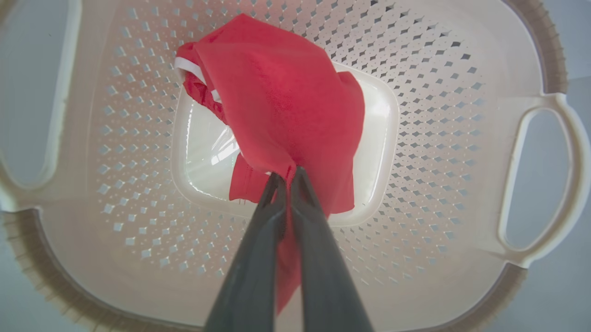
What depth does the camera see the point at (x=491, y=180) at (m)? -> 0.185
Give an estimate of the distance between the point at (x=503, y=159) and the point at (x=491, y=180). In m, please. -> 0.019
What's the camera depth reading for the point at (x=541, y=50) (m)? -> 0.146
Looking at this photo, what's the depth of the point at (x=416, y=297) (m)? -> 0.175
